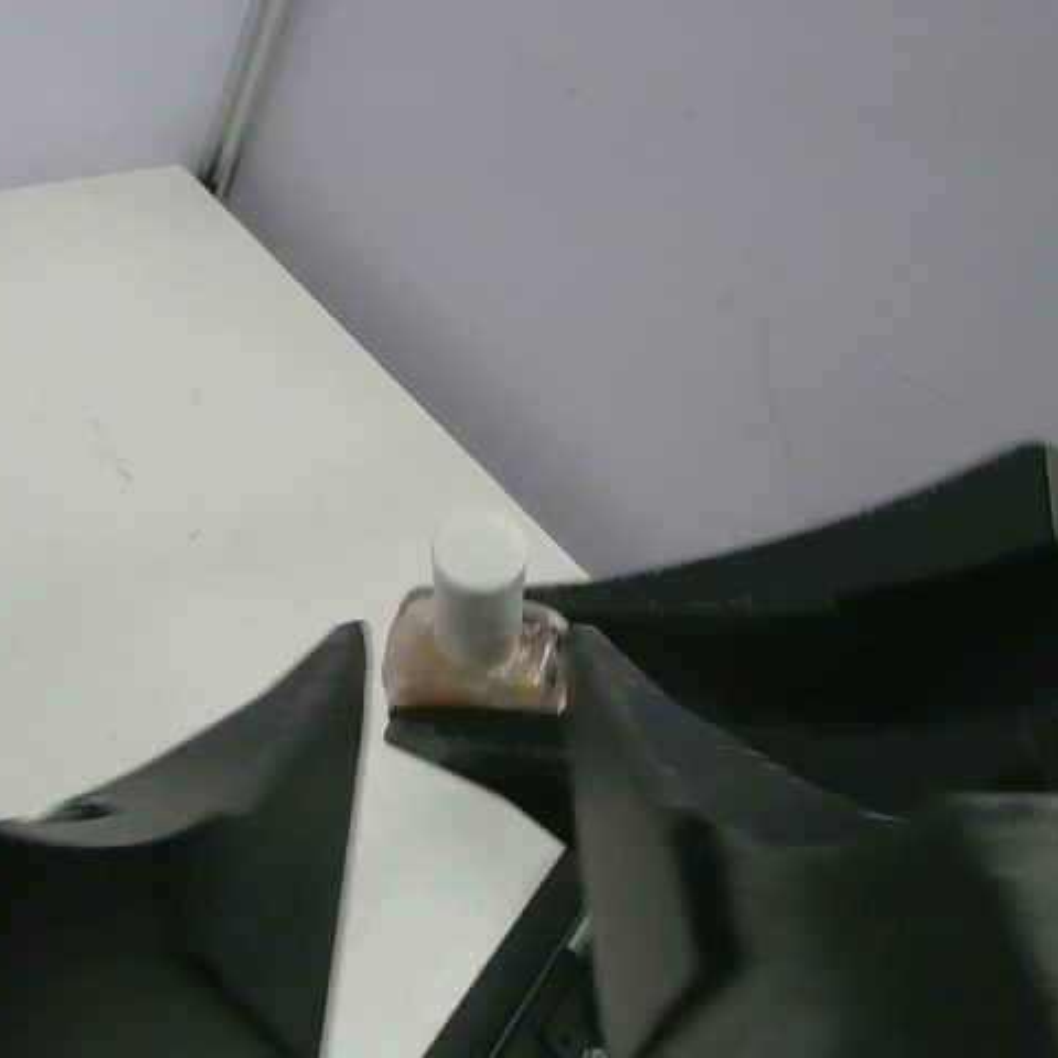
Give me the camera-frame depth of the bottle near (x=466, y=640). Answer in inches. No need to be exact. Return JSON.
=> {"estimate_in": 6}
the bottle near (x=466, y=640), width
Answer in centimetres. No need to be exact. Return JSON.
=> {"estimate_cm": 3}
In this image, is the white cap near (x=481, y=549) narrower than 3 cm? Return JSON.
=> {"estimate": true}
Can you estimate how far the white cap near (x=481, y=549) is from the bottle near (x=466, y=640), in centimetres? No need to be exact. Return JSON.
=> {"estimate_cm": 2}
